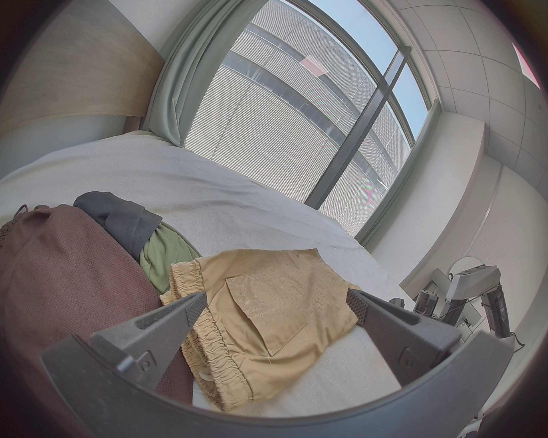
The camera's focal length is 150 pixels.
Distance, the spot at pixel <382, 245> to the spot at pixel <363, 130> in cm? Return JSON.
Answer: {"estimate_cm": 148.7}
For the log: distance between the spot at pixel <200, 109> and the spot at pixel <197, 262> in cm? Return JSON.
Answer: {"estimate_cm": 110.0}
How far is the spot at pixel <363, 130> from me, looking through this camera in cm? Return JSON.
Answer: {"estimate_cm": 116.4}
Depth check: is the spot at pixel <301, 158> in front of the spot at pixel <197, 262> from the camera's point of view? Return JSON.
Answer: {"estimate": false}
